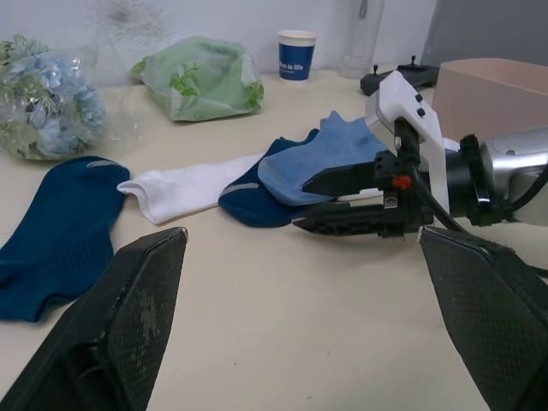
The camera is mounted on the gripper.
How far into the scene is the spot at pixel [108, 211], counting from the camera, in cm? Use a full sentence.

Along the camera's viewing axis, the spot at pixel [108, 211] is 29.8 centimetres out.

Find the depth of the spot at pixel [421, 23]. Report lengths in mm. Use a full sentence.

Looking through the camera, the spot at pixel [421, 23] is about 866 millimetres away.

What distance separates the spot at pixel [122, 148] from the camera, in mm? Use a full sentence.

Seen from the camera, the spot at pixel [122, 148] lies at a depth of 405 millimetres.

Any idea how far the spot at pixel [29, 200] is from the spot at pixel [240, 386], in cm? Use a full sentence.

The segment joining the spot at pixel [29, 200] and the spot at pixel [240, 386] has a length of 27.4 centimetres.

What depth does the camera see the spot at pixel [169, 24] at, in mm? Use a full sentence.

From where the picture was taken, the spot at pixel [169, 24] is about 602 millimetres away.

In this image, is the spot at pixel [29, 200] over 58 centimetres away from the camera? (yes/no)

no

